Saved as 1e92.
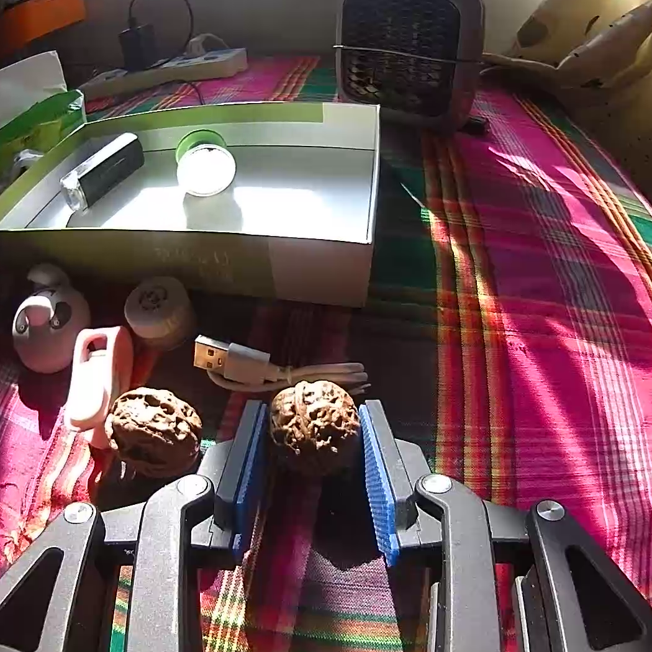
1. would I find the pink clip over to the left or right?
left
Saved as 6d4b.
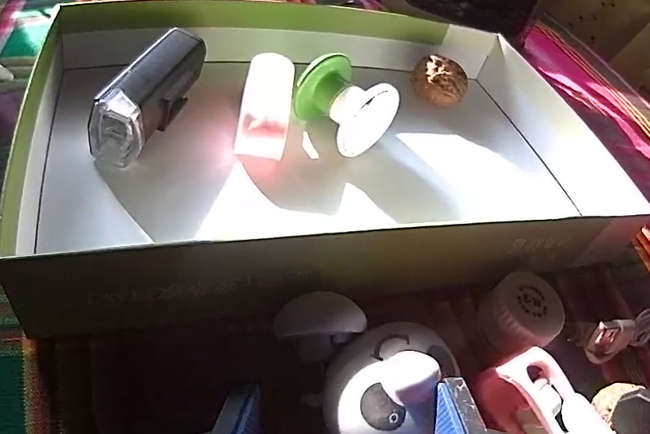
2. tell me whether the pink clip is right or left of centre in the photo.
right
